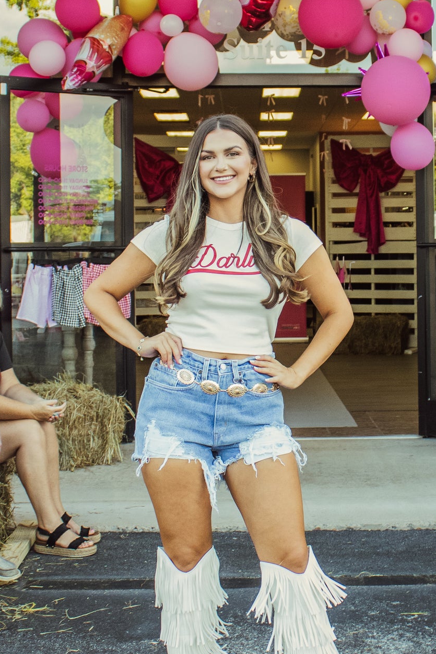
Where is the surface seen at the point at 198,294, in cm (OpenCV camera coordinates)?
(-5, -8, 248)

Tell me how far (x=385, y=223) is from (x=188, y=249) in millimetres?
14025

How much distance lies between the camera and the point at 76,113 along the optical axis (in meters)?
6.96

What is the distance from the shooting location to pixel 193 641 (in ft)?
8.17

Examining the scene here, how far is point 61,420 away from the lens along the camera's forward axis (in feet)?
20.0

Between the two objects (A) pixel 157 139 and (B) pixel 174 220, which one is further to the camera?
(A) pixel 157 139

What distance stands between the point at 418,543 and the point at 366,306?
12075 mm

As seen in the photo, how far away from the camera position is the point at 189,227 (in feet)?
8.28

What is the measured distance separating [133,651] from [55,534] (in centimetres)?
121

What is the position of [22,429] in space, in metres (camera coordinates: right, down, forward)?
(-0.84, 0.44, 4.37)

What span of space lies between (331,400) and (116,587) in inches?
216

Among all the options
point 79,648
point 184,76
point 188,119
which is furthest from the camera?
point 188,119

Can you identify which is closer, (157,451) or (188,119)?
(157,451)

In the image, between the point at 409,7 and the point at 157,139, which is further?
the point at 157,139

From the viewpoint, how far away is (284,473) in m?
2.41

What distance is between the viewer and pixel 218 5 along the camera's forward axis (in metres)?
6.43

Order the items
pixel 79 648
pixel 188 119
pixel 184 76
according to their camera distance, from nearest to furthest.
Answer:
pixel 79 648 → pixel 184 76 → pixel 188 119

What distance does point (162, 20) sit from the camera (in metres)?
6.65

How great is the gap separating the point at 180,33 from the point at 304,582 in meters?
4.92

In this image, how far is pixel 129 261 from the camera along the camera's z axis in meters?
2.64

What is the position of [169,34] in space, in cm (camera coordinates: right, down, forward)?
(-31, -185, 664)

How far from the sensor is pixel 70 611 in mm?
3664

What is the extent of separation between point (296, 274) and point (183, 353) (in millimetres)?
351
